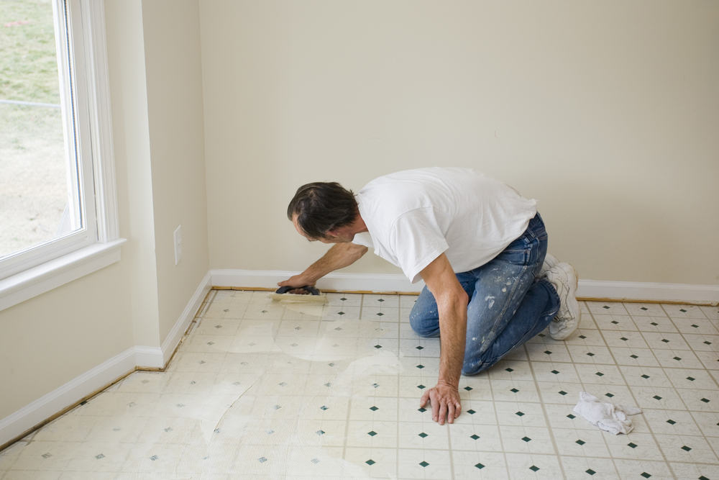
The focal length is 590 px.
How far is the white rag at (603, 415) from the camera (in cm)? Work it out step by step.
Opposite edges: (573, 408), (633, 426)
Physical span ~ 19.8 cm
Apparent span = sqrt((633 - 573)**2 + (426 - 408)**2) = 63 px
Depth = focal length * physical span / apparent span = 590 * 19.8 / 63 = 185.4 cm
